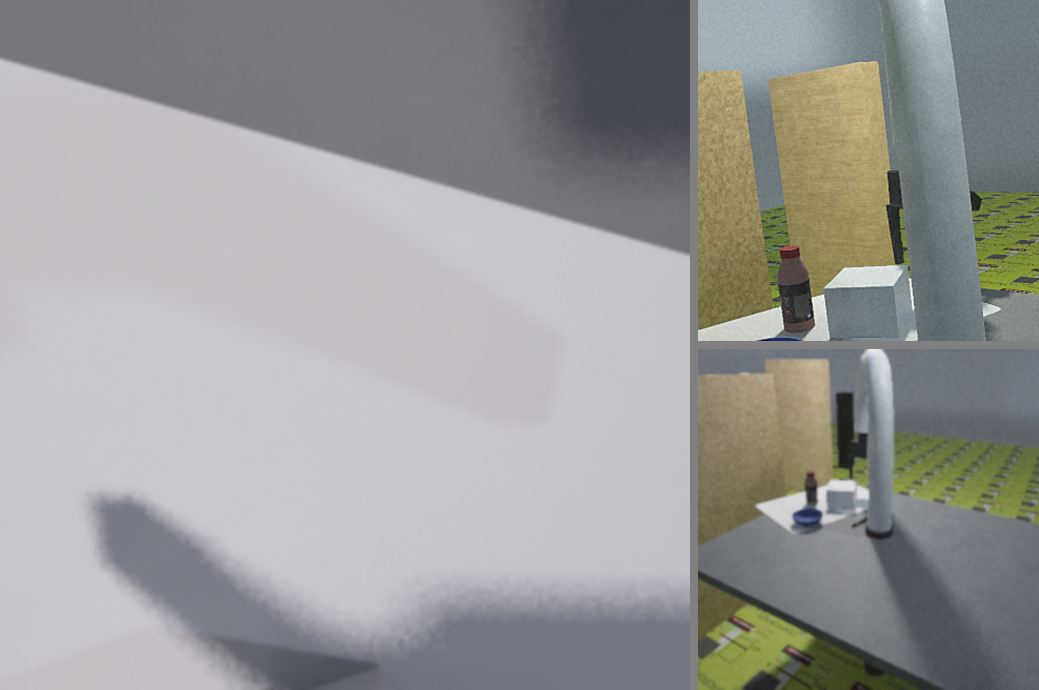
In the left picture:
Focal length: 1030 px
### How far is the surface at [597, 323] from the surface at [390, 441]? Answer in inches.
1.5 inches.

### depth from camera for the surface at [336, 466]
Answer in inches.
6.7 inches.

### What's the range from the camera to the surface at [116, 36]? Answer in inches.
5.2 inches.

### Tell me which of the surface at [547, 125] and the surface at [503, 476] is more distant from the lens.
The surface at [503, 476].

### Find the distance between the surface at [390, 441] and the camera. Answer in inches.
6.6 inches.

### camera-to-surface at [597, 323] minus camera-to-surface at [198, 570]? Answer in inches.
-1.2 inches.

